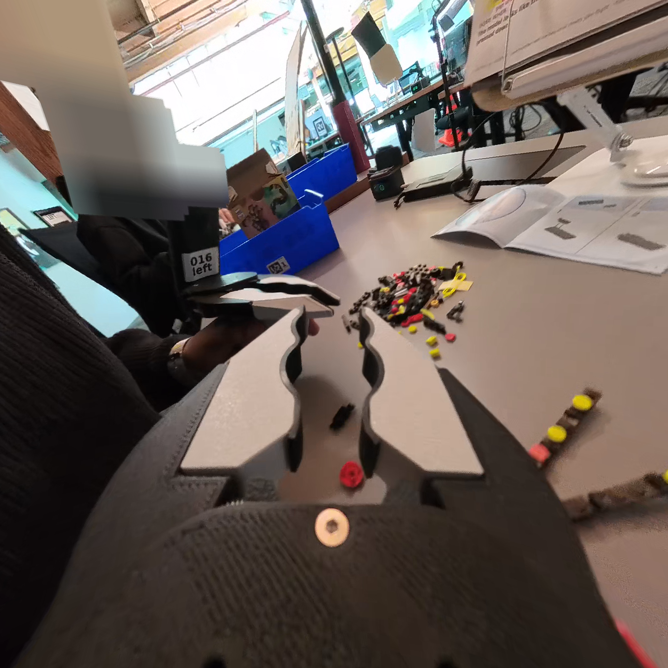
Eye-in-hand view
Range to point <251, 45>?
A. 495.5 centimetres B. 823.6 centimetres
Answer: A. 495.5 centimetres
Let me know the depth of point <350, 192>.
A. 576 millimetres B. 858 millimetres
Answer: B. 858 millimetres
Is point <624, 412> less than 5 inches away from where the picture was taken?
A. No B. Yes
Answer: A. No
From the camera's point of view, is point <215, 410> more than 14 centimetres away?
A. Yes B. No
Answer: B. No
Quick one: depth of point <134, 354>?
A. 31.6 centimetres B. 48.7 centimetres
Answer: A. 31.6 centimetres
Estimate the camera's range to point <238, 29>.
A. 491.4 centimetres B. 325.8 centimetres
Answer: A. 491.4 centimetres
